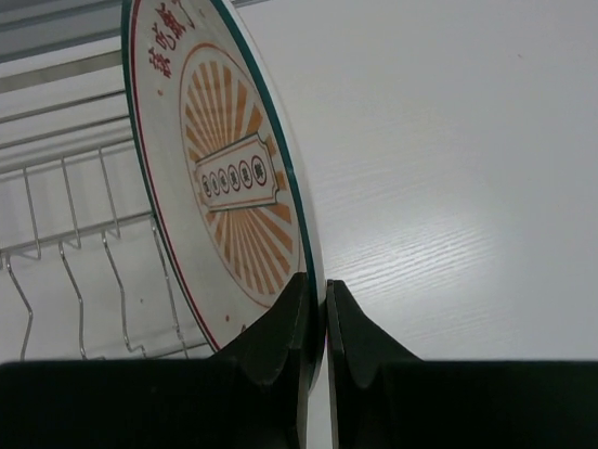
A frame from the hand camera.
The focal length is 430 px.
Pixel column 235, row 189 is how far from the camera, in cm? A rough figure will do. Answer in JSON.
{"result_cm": 18}
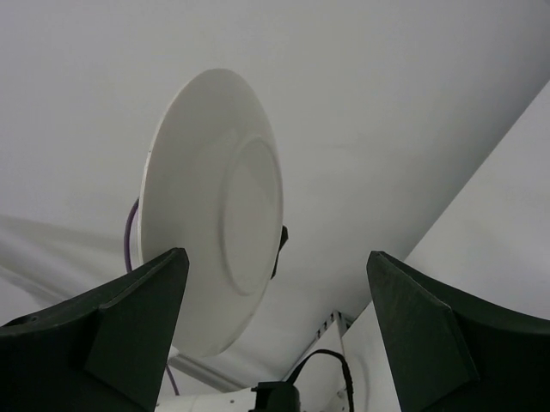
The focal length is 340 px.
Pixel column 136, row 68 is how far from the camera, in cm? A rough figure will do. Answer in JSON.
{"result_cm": 72}
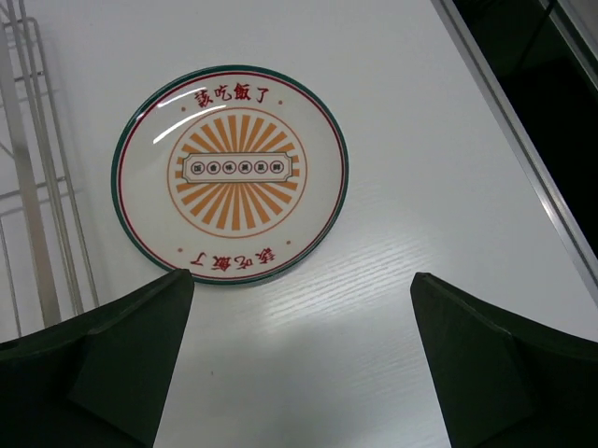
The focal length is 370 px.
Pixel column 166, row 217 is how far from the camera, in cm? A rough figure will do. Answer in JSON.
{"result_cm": 32}
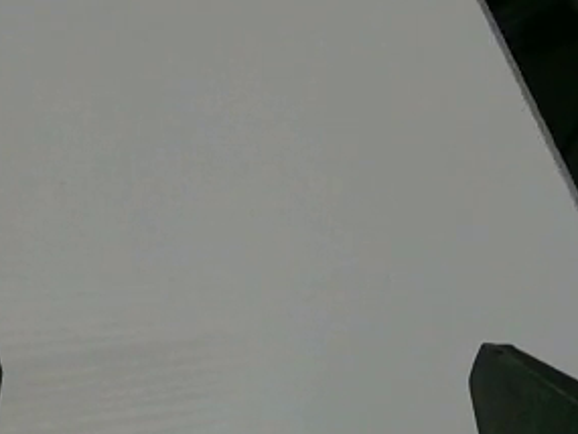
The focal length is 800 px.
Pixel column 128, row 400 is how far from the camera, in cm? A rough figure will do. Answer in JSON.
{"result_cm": 26}
